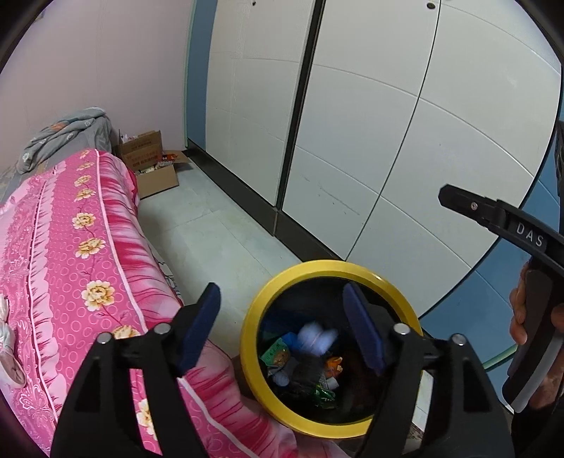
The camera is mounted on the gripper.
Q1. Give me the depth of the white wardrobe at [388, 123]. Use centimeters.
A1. Around 48cm.

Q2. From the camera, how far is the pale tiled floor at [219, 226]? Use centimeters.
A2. The camera is 113cm from the pale tiled floor at [219, 226].

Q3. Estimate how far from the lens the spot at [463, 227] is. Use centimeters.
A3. Somewhere near 42cm.

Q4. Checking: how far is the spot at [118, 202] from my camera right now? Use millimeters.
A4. Roughly 351mm.

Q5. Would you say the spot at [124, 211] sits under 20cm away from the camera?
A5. no

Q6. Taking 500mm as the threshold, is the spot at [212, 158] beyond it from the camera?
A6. yes

